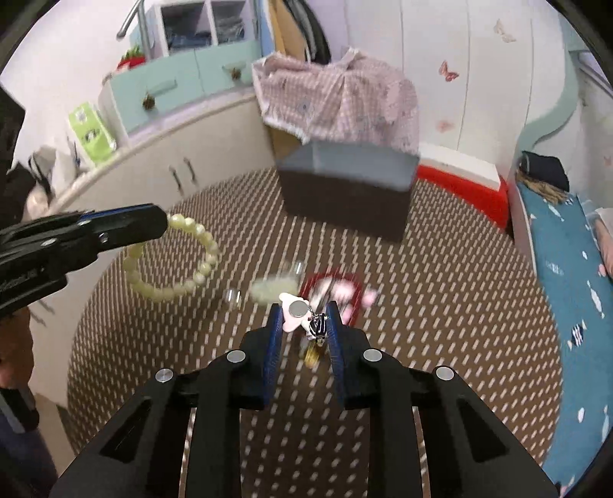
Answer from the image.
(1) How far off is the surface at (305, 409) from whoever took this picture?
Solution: approximately 5 in
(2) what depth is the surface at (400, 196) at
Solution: approximately 8 in
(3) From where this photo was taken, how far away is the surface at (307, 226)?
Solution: approximately 11 in
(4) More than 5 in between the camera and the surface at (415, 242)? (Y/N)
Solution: Y
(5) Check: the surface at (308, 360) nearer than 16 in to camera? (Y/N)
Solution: Y
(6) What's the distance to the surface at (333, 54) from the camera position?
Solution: approximately 43 in
